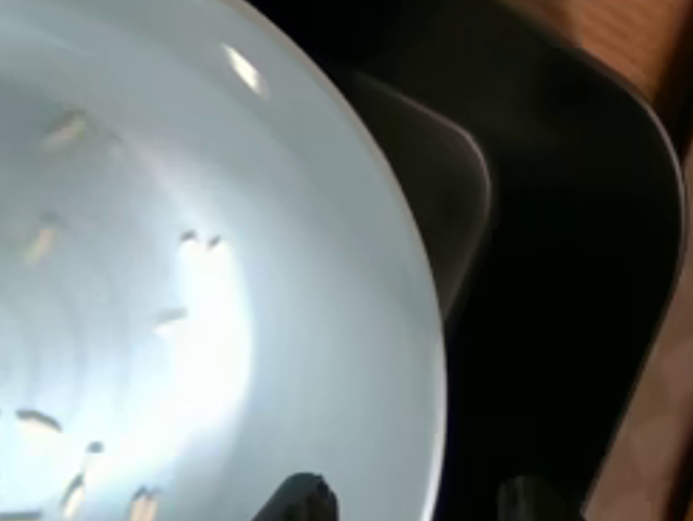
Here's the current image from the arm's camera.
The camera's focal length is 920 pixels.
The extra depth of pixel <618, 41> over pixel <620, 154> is 3.2 cm.
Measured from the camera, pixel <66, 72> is 12.2 cm away.
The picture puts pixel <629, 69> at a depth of 17.8 cm.
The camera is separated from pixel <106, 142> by 12.9 cm.
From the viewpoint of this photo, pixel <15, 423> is 13.7 cm away.
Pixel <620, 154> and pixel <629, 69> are 4.2 cm apart.
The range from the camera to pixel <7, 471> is 13.7 cm.
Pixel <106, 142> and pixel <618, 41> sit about 10.2 cm from each other.
